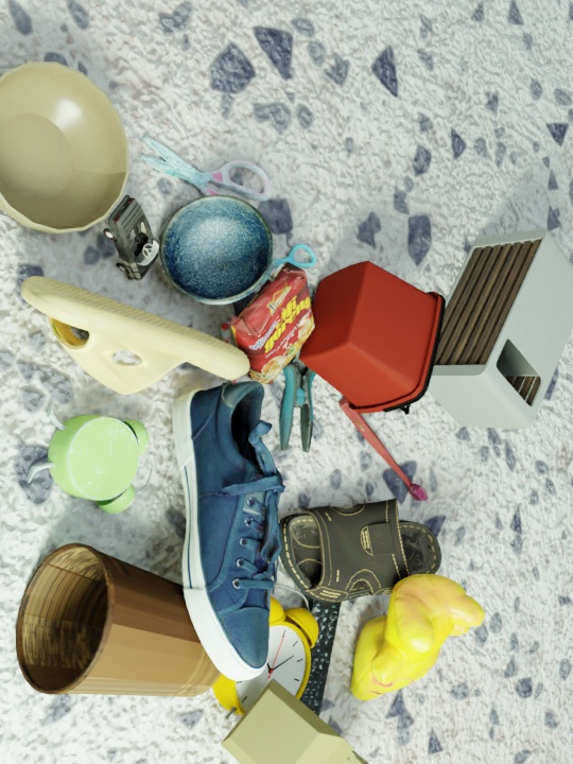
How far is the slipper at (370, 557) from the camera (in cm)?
112.9
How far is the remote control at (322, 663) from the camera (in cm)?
112.2
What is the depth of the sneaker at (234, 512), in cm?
93.3
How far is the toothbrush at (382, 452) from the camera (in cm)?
119.6
